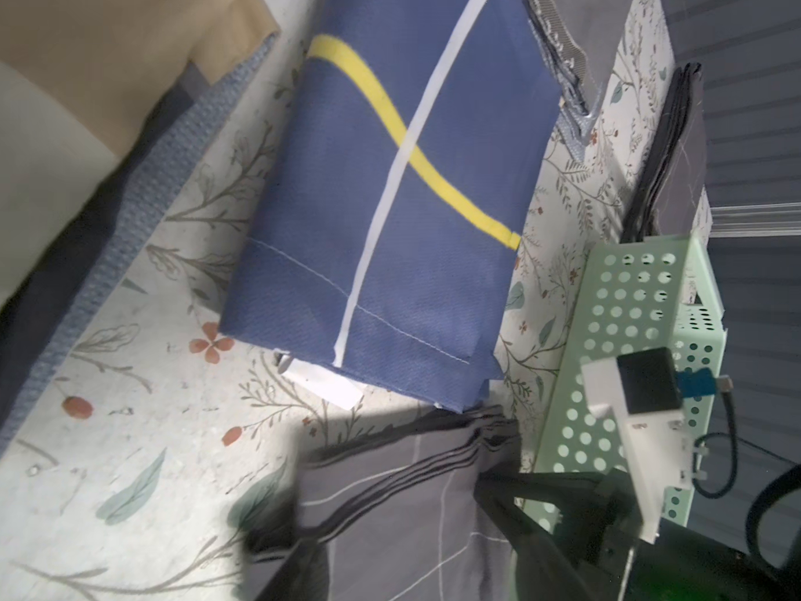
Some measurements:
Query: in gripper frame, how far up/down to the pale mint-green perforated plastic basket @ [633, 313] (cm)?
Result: 3.9 centimeters down
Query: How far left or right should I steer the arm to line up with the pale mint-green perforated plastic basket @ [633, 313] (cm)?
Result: 17.4 centimeters right
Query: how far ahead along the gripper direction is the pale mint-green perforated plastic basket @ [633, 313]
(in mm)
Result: 224 millimeters
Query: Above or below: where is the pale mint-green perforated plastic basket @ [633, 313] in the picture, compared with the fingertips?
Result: above
